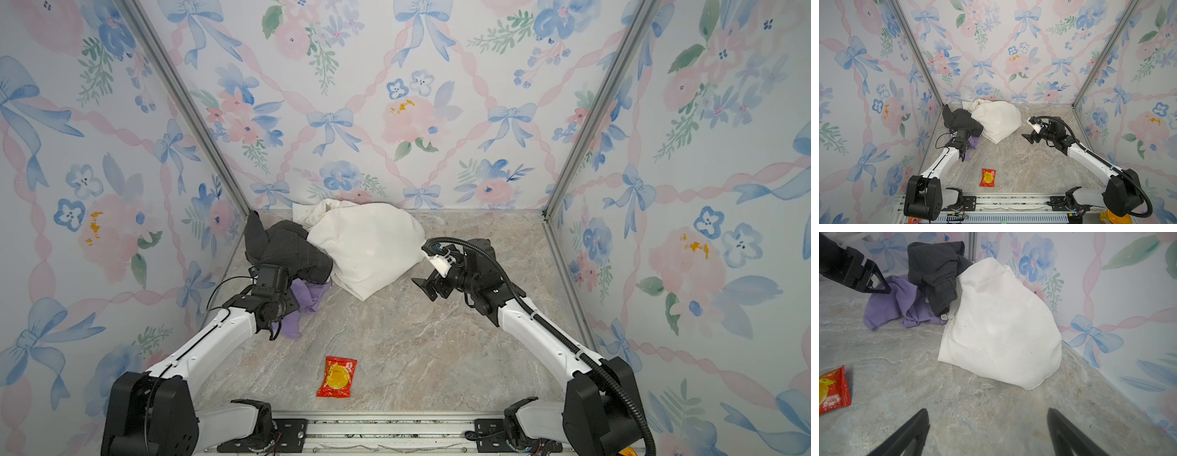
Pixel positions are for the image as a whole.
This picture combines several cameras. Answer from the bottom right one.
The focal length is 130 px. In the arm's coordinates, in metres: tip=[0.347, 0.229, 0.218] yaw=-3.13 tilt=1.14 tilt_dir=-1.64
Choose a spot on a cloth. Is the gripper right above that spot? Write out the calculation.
Cloth: at (890, 303)
Where the gripper would land: (969, 436)
Offset right in the picture ≈ -0.252 m
Offset up in the picture ≈ 0.286 m
Picture right, in the arm's axes = (cos(yaw), sin(yaw)) = (cos(-3.13), sin(-3.13)) = (-1.000, -0.012)
Picture up, in the arm's axes = (-sin(yaw), cos(yaw)) = (0.012, -1.000)
Move = offset right × picture right + offset up × picture up = -0.252 × (-1.000, -0.012) + 0.286 × (0.012, -1.000) = (0.255, -0.283) m
New position = tip + move = (0.347, 0.229) + (0.255, -0.283) = (0.602, -0.054) m
Distance to move = √(0.255² + (-0.283)²) = 0.381 m
Lined up (within 0.02 m)? 0.381 ≥ 0.02, so no
